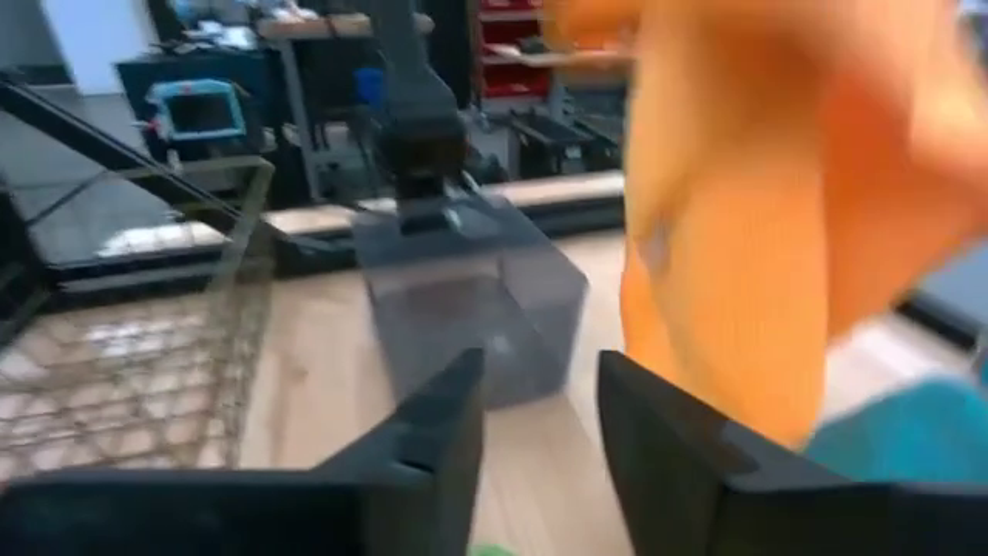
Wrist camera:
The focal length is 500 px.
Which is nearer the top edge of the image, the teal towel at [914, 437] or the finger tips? The finger tips
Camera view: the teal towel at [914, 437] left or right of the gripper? Right
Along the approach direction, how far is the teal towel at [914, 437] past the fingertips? 8.2 centimeters
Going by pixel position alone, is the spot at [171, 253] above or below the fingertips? Above
